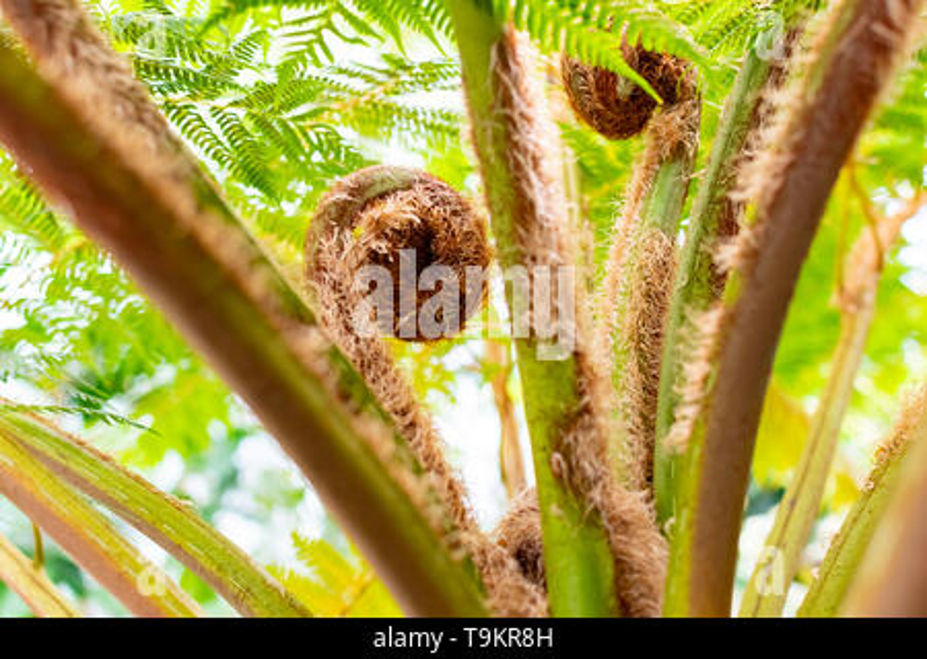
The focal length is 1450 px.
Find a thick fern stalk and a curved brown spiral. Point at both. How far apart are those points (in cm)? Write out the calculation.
Thick fern stalk: at (699, 260), depth: about 81.4 cm
Curved brown spiral: at (340, 293), depth: about 81.5 cm
Difference in the image plane: about 20.2 cm
Depth difference = 81.5 - 81.4 = 0.1 cm
Total distance = sqrt(difference in the image plane^2 + depth difference^2) = sqrt(20.2^2 + 0.1^2) = 20.2 cm
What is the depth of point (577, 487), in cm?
70.8
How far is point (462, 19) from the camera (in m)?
0.693
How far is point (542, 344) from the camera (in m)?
0.712
